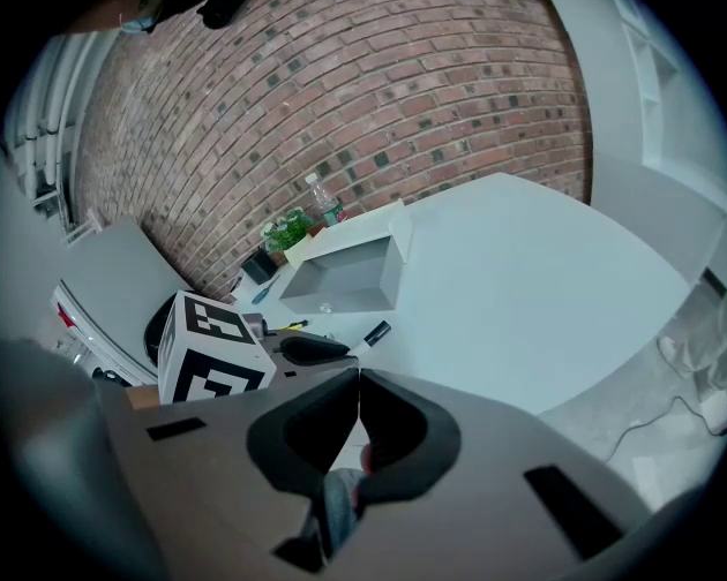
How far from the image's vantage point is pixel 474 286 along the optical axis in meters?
0.215

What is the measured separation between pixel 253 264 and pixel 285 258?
0.140m

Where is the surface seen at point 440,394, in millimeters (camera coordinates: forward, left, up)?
(68, -34, -47)

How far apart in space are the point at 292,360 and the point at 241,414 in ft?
0.401

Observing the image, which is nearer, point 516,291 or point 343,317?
point 516,291

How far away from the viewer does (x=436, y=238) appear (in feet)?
1.100

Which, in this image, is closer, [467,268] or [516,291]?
[516,291]

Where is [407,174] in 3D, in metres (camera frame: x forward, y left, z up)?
(0.501, -0.148, 0.382)

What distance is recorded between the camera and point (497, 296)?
0.187 metres

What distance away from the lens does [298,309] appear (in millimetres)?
351

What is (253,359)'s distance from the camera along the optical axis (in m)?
0.098

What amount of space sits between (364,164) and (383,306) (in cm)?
48.7

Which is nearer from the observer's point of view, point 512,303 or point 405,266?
point 512,303

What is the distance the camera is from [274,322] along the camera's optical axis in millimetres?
405

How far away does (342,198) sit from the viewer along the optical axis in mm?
560

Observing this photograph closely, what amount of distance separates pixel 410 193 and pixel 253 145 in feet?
1.859

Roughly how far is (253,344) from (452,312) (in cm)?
21.5

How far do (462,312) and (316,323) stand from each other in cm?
24.5

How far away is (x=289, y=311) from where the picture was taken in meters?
0.404

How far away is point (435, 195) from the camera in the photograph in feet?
1.647

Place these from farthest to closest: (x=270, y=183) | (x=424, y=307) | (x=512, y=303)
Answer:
1. (x=270, y=183)
2. (x=424, y=307)
3. (x=512, y=303)

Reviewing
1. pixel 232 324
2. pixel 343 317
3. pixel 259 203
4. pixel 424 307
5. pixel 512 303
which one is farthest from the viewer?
pixel 259 203

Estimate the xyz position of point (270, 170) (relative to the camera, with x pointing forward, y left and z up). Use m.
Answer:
(0.482, 0.320, 0.414)
